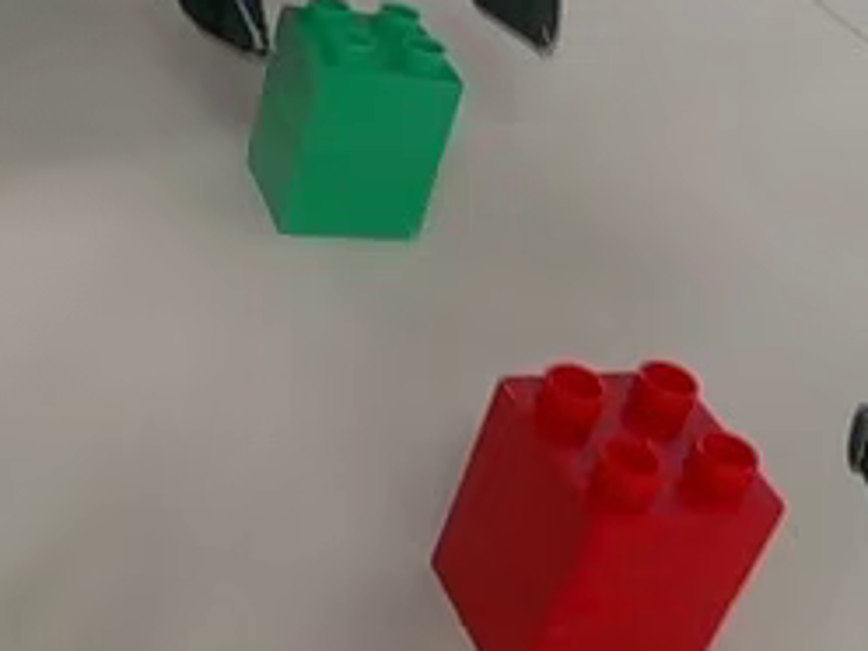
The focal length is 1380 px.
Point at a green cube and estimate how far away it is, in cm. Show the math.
Location: (358, 92)
Endpoints: (260, 101), (445, 140)
Apparent span = √((445 − 260)² + (140 − 101)²) = 189 px
Actual span ≈ 4.0 cm
Distance from the camera = focal length × actual span ÷ apparent span = 1380 × 4.0 ÷ 189 = 29.2 cm
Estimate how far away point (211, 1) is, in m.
0.309
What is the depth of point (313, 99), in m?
0.271
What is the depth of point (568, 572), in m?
0.183
